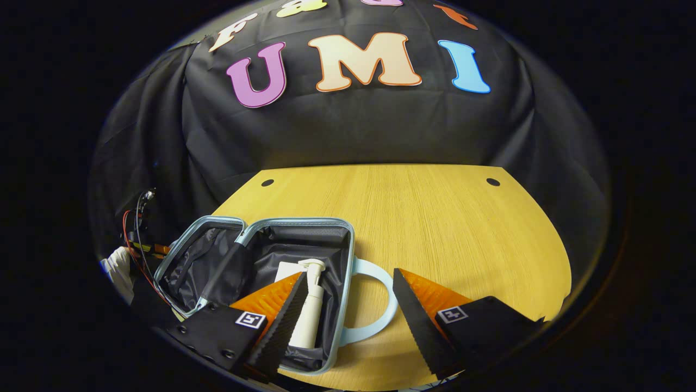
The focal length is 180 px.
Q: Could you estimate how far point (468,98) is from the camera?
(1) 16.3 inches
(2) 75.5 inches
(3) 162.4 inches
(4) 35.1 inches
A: 1
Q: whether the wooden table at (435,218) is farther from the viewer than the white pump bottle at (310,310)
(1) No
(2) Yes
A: 2
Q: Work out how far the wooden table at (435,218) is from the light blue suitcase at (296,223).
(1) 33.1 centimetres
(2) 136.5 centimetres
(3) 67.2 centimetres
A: 1
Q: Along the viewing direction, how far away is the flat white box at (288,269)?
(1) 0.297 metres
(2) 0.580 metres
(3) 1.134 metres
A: 1
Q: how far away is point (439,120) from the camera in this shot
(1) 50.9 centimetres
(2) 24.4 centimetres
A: 1
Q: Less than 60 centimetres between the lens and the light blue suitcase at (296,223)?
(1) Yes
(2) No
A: 1
